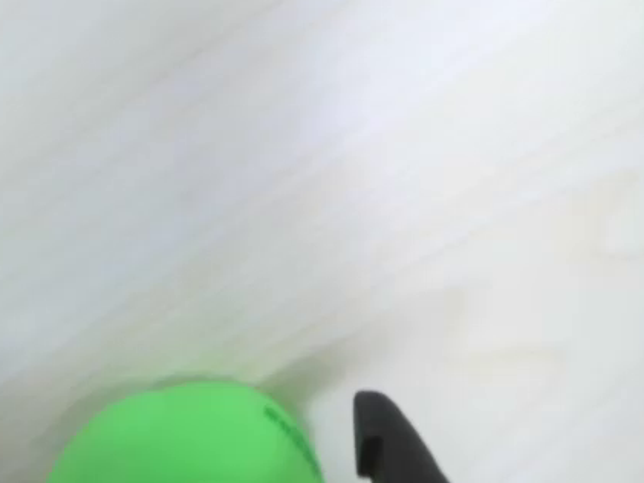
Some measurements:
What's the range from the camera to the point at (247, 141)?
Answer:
Approximately 143 millimetres.
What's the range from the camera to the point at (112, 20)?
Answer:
Approximately 138 millimetres.
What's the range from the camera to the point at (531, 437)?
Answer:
Approximately 151 millimetres.
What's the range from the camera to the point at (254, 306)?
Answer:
Approximately 140 millimetres.
